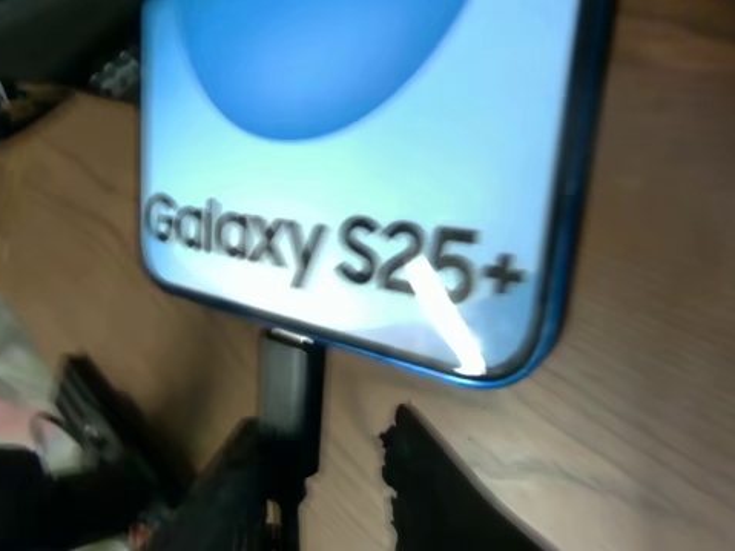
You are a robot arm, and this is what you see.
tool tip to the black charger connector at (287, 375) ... 0.02 metres
